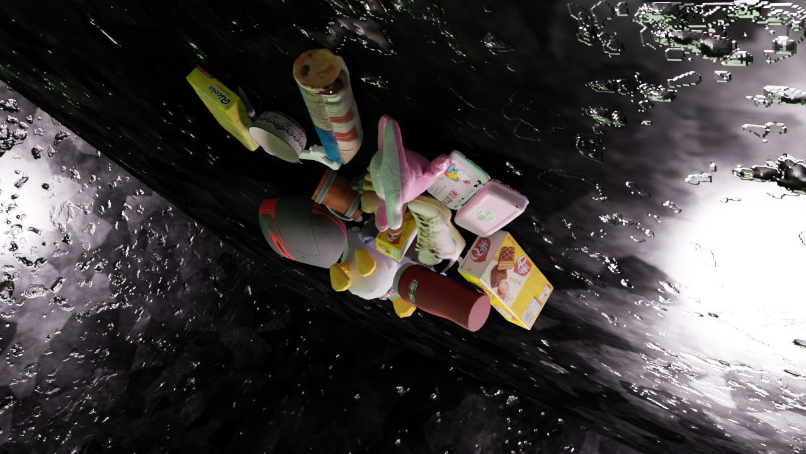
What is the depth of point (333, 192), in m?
1.252
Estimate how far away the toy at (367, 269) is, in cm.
141.9
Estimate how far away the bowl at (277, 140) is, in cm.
114.9
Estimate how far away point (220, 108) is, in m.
1.165
